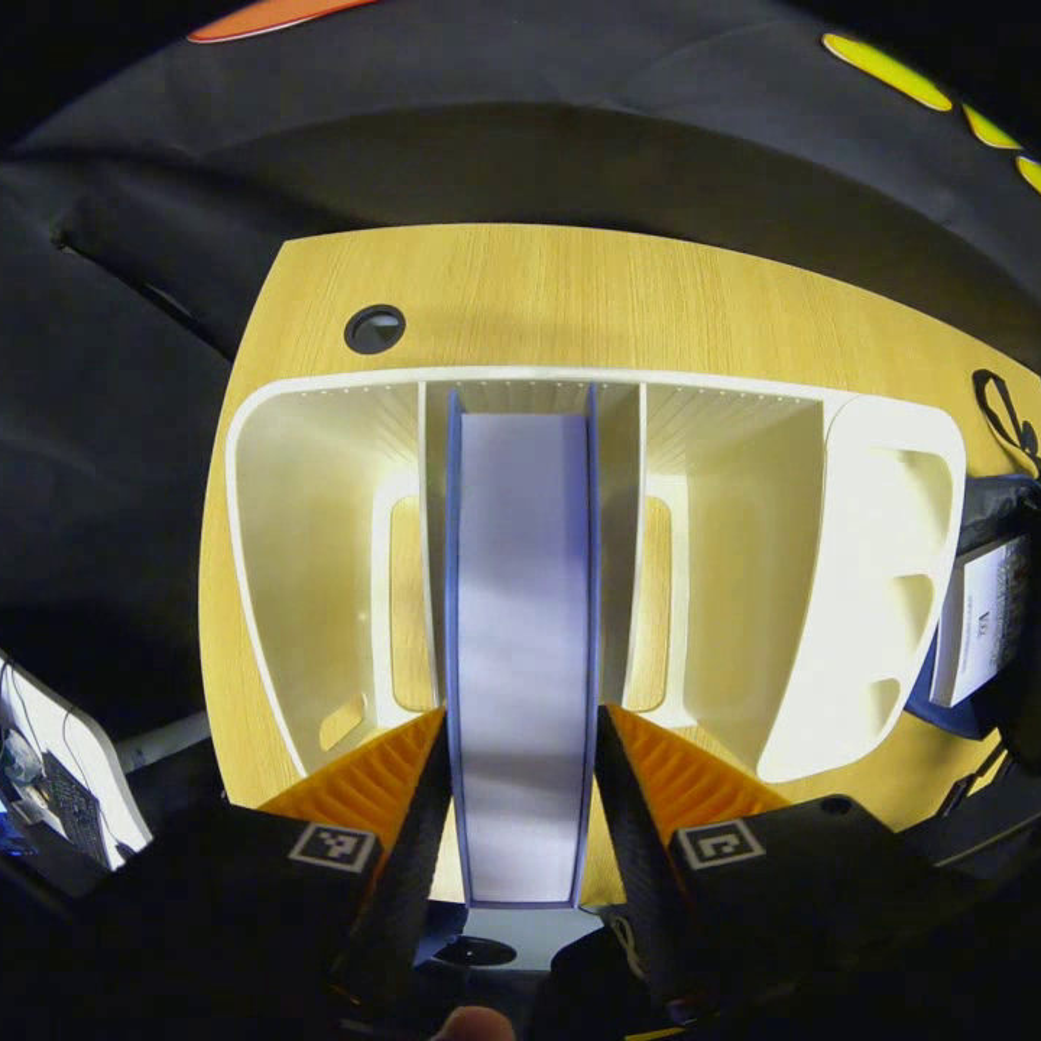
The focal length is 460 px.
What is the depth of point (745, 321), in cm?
35.7
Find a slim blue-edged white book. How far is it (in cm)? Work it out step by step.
Location: (524, 651)
Opposite edges: (443, 650), (597, 650)
Apparent span = 597 − 443 = 154 px
Actual span ≈ 4.5 cm
Depth = focal length × actual span / apparent span = 460 × 4.5 / 154 = 13.4 cm
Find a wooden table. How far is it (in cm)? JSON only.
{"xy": [550, 291], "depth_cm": 35.3}
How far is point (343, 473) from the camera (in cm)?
26.0
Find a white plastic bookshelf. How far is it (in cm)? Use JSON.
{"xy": [882, 579], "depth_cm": 17.8}
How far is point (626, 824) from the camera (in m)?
0.089
